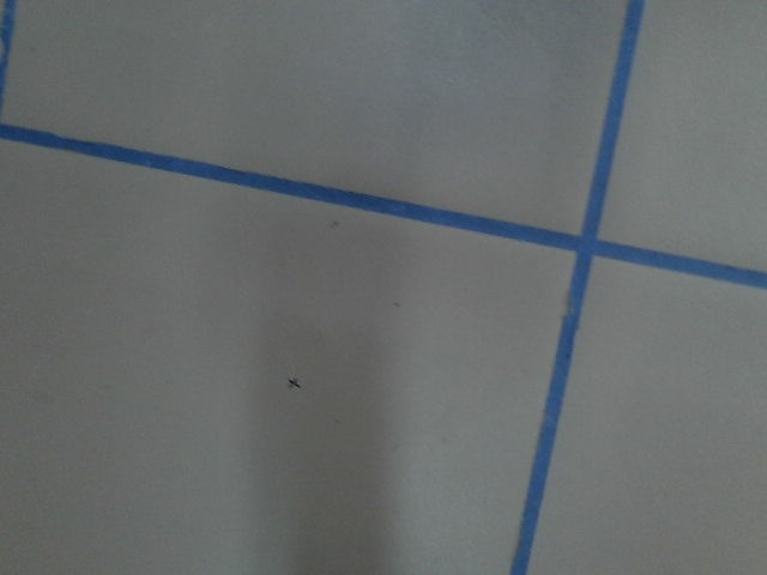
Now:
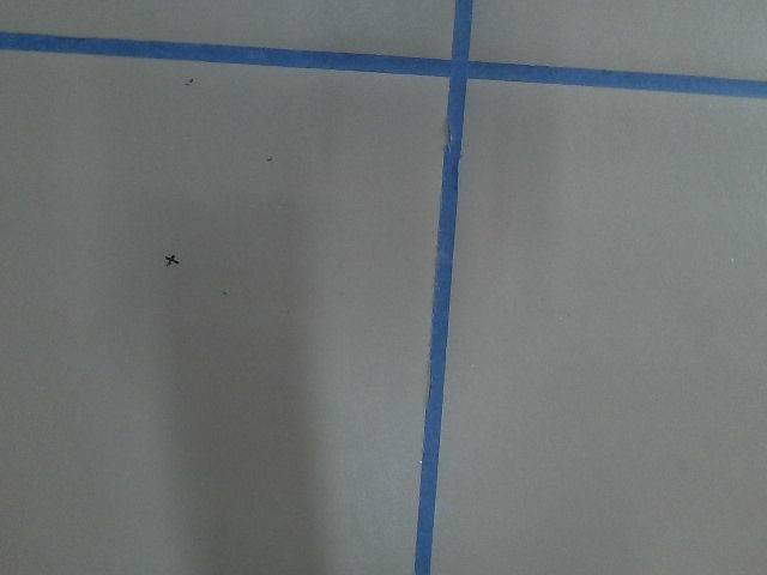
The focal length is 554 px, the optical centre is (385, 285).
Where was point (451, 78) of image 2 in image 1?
[578, 253]
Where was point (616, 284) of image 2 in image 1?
[716, 472]
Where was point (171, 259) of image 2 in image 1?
[294, 382]
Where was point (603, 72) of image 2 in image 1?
[727, 267]
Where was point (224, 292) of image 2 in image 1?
[334, 421]
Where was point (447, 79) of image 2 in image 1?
[574, 254]
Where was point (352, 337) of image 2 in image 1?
[449, 483]
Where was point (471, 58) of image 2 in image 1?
[600, 237]
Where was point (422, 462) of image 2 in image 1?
out of view
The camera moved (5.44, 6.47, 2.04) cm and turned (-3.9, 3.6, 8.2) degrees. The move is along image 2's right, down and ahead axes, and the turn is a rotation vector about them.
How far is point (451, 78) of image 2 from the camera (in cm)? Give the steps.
Match in image 1: (578, 253)
Lens distortion: small
Without the rotation = (578, 253) rotated by (3.9, -3.6, -8.2) degrees = (532, 192)
Parallax in y = 192 - 78 = 114 px
Pixels from centre = 192 - 285 = -93 px
Depth = (focal length * move down - pixels from centre * move ahead) / parallax = (554 * 6.47 - (-93) * 2.04) / 114 = (3584.38 - (-189.72)) / 114 = 3774.1 / 114 = 33.1 cm
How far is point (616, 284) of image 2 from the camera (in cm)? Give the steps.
Match in image 1: (716, 472)
Lens distortion: small
Without the rotation = (716, 472) rotated by (3.9, -3.6, -8.2) degrees = (685, 382)
Parallax in y = 382 - 284 = 98 px
Pixels from centre = 382 - 285 = 97 px
Depth = (focal length * move down - pixels from centre * move ahead) / parallax = (554 * 6.47 - 97 * 2.04) / 98 = (3584.38 - 197.88) / 98 = 3386.5 / 98 = 34.6 cm
